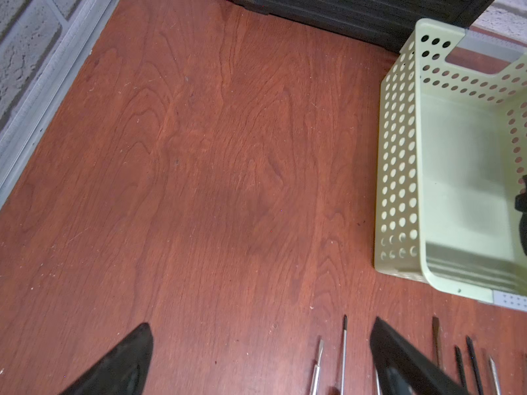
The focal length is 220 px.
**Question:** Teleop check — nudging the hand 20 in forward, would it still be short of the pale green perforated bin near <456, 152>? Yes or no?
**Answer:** No.

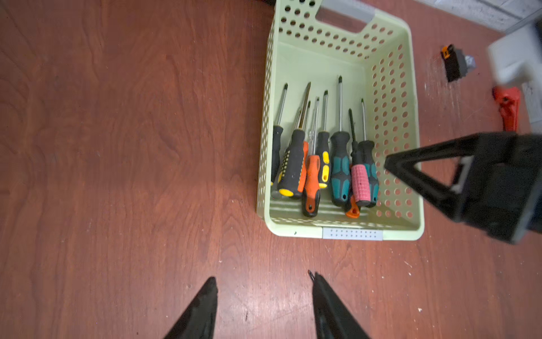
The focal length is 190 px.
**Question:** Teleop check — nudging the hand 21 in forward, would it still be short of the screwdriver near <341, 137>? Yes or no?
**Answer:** No.

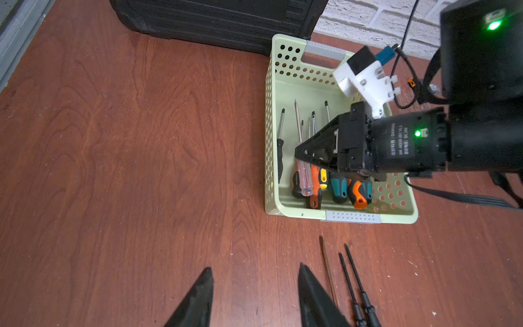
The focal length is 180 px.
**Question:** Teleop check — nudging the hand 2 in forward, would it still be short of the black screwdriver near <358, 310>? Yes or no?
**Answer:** Yes.

